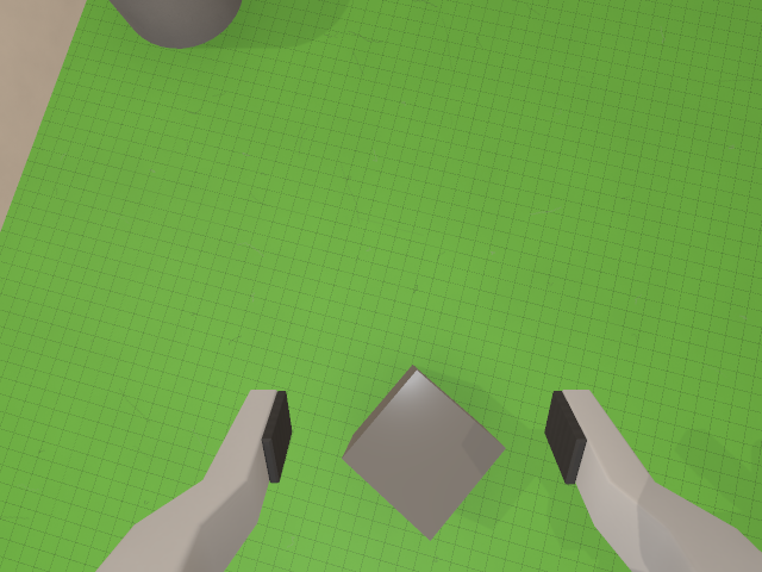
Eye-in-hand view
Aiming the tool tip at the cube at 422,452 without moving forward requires 0.3 in right and 2.9 in down.
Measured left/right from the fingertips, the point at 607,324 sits 4.5 in right.
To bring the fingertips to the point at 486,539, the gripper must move 1.8 in right, 5.8 in down and 2.5 in forward.
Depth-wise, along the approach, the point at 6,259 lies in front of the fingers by 6.0 in.
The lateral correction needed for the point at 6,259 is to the left.
